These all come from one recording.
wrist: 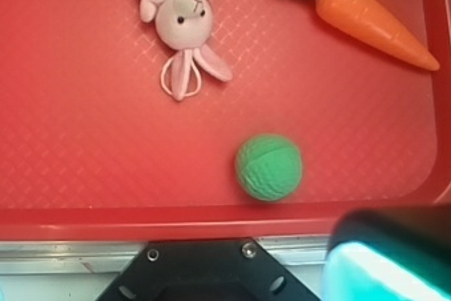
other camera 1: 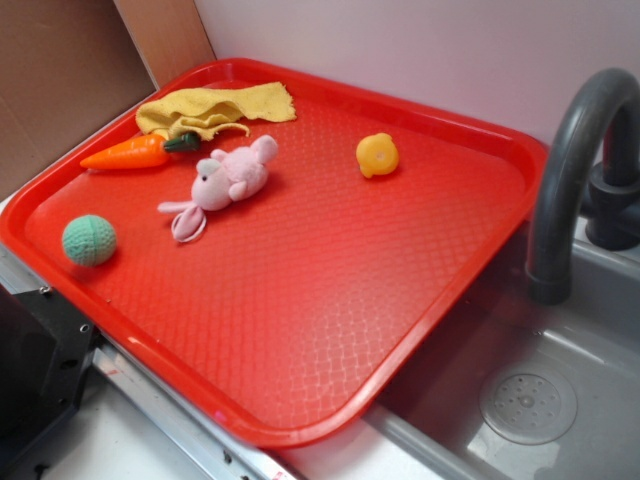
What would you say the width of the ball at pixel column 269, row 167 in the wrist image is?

4.0 cm

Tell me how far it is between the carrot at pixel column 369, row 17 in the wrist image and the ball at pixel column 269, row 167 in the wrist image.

11.6 cm

